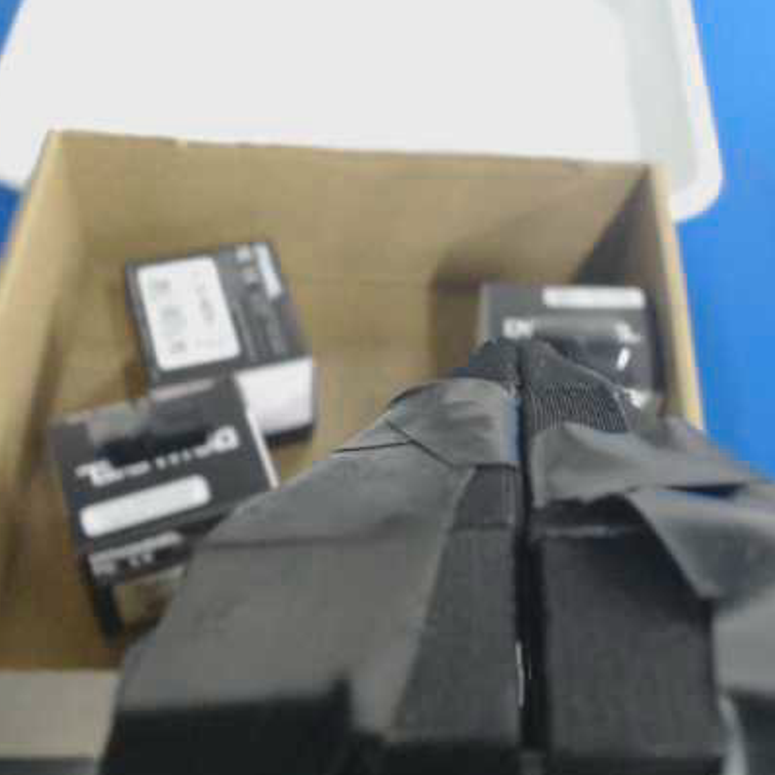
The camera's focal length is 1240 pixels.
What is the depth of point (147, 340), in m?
0.37
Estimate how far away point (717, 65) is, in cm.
56.4
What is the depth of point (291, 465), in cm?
39.7
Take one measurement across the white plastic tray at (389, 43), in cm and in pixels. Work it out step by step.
True size ≈ 26.9 cm
Edges: (11, 27), (700, 59)
Size in pixels = sqrt((700 - 11)^2 + (59 - 27)^2) = 690 px
